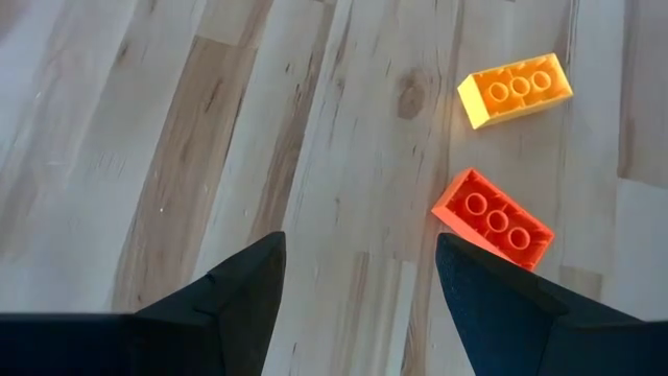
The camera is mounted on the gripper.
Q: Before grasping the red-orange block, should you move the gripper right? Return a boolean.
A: true
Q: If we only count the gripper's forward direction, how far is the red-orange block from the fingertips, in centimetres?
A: 9.0 cm
